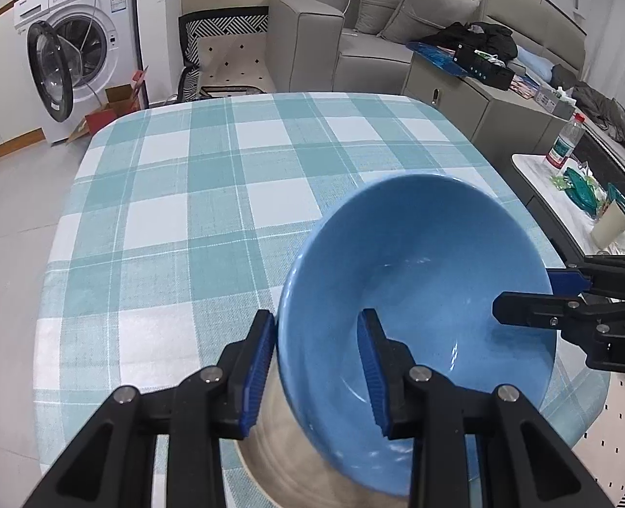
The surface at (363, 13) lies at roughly 118 cm from the camera.
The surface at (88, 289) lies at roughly 24 cm from the camera.
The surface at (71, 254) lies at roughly 25 cm from the camera.
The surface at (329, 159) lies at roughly 39 cm from the camera.
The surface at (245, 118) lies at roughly 44 cm from the camera.
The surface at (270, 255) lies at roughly 29 cm from the camera.
